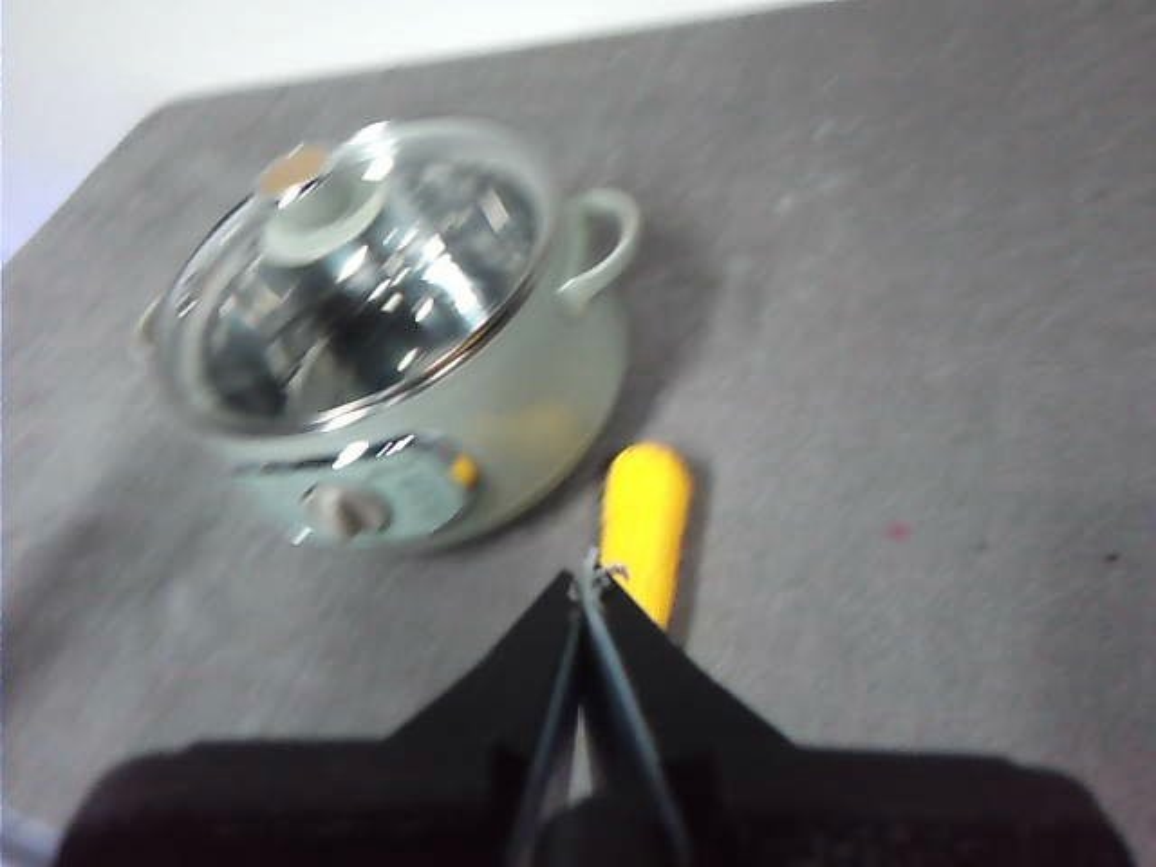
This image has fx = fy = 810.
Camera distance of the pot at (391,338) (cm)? about 54.4 centimeters
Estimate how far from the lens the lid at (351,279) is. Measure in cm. about 53.6 centimeters
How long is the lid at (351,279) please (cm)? about 23.3 centimeters
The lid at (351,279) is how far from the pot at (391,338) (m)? about 0.046 meters
